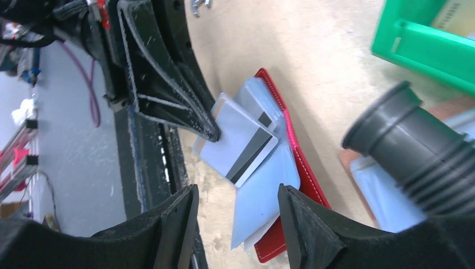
I need to know whether the small green bin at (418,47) is less than 20 cm from the hand's fingertips.
Answer: yes
